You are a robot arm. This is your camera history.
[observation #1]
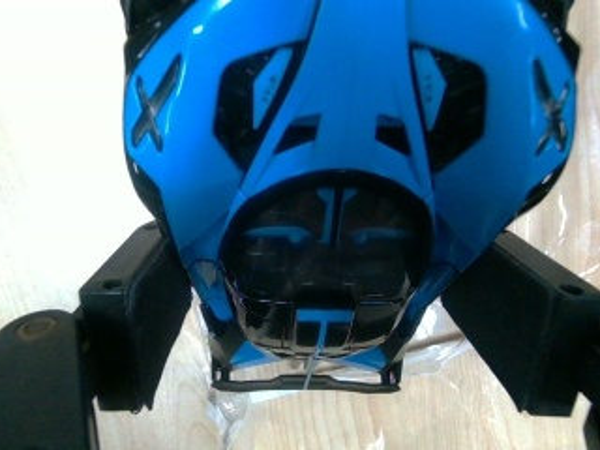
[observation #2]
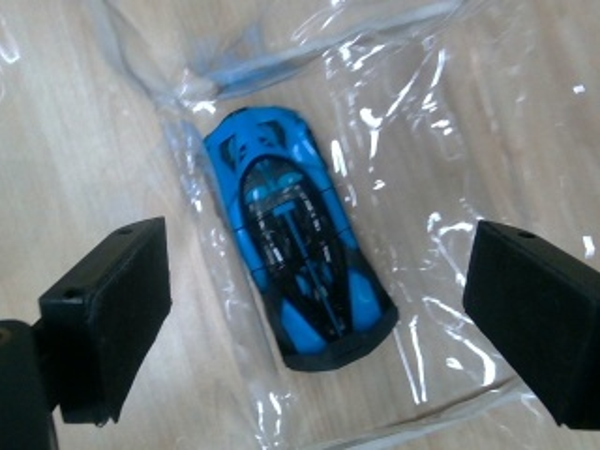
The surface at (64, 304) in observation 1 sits 22.1 cm from the camera.
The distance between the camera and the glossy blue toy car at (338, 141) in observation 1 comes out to 5.6 cm.
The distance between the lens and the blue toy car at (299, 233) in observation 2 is 22.5 cm.
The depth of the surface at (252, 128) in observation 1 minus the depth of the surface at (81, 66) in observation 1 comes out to -14.1 cm.
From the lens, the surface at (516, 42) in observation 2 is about 26.6 cm away.
